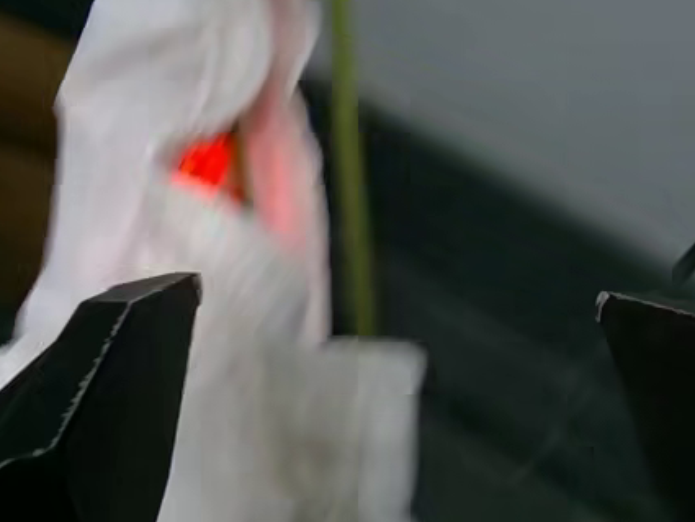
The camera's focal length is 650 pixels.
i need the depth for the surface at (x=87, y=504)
Looks like 6.4 cm.
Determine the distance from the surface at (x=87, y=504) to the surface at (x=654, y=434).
Around 7.2 cm, point to point.
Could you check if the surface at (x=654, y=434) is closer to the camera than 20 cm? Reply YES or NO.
YES
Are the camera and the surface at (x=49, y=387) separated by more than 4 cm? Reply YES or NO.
YES
